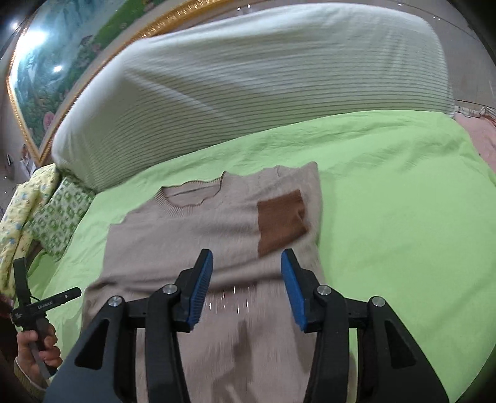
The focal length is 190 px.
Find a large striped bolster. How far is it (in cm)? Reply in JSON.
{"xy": [263, 81], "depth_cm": 33.2}
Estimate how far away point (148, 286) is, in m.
0.250
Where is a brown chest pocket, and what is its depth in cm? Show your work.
Location: (280, 222)
Edge pixels: (258, 230), (306, 214)
Apparent size = √((306 - 258)² + (230 - 214)²) = 51 px
True size ≈ 6.1 cm
Distance = focal length · true size / apparent size = 190 · 6.1 / 51 = 22.7 cm
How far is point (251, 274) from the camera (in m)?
0.195
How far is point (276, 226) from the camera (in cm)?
22.5
